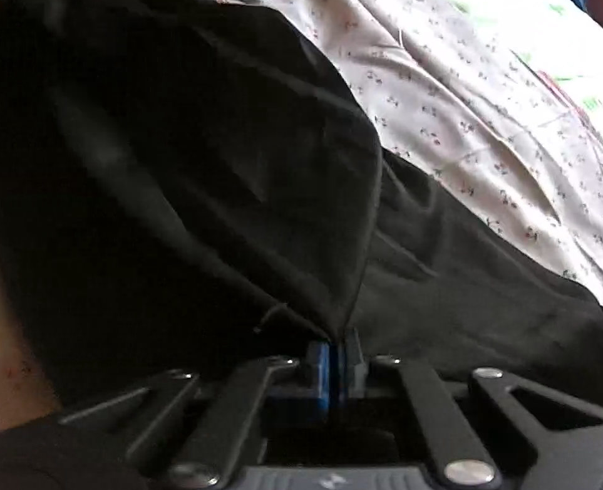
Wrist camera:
Q1. How far is the spot at pixel (x=581, y=54) beyond the spot at pixel (x=22, y=343) as seen from the camera? No need to be exact.
A1. Roughly 50 cm farther from the camera.

Q2. Estimate the real-world distance between the spot at pixel (x=10, y=396) and the spot at pixel (x=587, y=9). No need to be exact.
A2. Roughly 217 cm in a straight line.

Q3. Depth of the spot at pixel (x=327, y=28) from the viewer? No need to be exact.
A3. Maybe 39 cm.

Q4. what is distance of the spot at pixel (x=10, y=396) to the camera
No need to be exact.
A4. I'd say 13 cm.

Q5. What's the depth to the spot at pixel (x=150, y=90)? No need to be exact.
A5. Approximately 18 cm.

Q6. The spot at pixel (x=555, y=58) closer than 100 cm to the lens?
A6. yes

Q7. depth from camera for the spot at pixel (x=587, y=9)
No need to be exact.
A7. The camera is 151 cm from the spot at pixel (x=587, y=9).

Q8. what's the real distance the spot at pixel (x=150, y=90) to the spot at pixel (x=327, y=28)
No need to be exact.
A8. Roughly 26 cm in a straight line.

